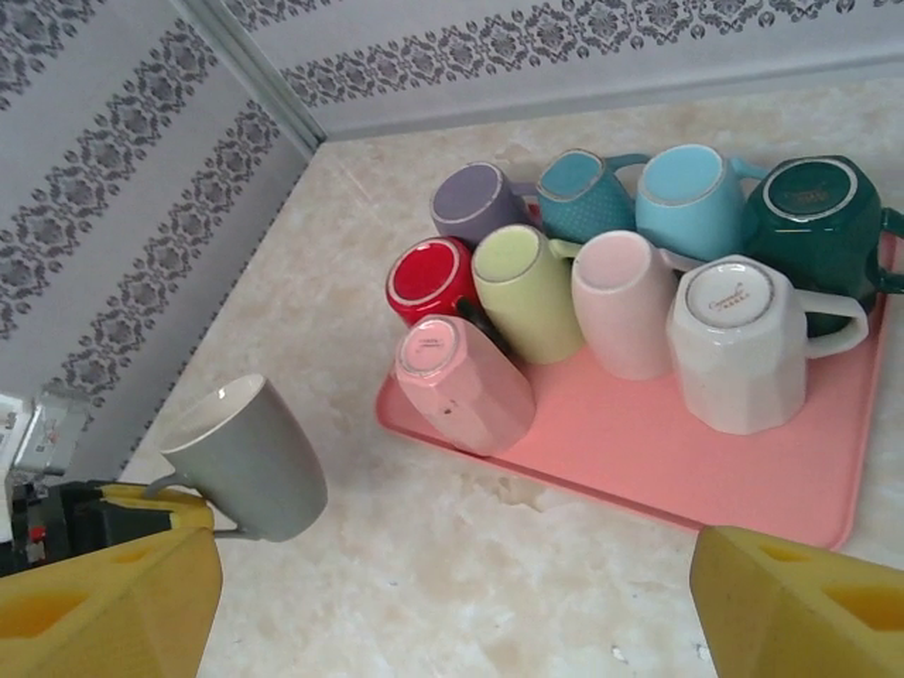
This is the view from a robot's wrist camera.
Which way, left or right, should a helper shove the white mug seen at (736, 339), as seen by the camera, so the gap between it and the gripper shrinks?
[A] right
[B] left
[B]
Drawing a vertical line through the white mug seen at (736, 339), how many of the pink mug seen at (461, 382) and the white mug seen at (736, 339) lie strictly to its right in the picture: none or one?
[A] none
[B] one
[A]
